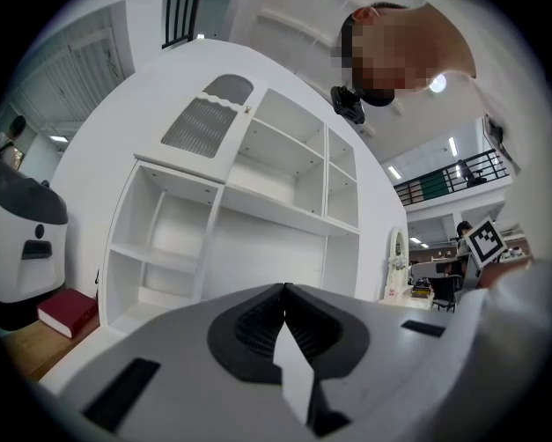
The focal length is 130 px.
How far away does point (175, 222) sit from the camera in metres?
0.554

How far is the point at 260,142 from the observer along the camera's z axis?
569 millimetres

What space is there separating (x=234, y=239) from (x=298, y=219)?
1.100 feet

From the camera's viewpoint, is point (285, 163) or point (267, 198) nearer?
point (267, 198)

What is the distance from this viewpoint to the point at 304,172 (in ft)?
2.405

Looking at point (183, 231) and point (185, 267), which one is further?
point (183, 231)

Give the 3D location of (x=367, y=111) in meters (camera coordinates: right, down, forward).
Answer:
(3.059, -3.717, 3.138)

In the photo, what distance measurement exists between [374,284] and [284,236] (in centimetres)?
106.7

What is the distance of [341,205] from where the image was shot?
2.612 feet

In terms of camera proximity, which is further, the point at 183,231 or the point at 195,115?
the point at 183,231

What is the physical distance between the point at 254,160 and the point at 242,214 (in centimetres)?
31.0

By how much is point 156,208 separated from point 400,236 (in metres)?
2.381

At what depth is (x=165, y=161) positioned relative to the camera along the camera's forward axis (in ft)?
0.956

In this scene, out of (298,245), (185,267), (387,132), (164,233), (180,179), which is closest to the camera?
(185,267)

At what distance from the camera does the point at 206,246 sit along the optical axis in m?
0.321

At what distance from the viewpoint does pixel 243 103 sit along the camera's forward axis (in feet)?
1.401

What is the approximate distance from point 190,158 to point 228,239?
0.421m

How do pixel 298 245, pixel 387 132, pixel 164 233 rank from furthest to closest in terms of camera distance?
pixel 387 132 > pixel 298 245 > pixel 164 233

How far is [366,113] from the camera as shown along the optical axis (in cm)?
322.6

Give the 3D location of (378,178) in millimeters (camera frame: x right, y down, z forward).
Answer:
(1310, -552, 1405)

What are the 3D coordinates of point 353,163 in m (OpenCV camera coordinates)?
(0.515, -0.386, 0.766)

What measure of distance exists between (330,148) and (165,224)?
1.108 metres

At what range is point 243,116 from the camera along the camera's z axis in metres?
0.418
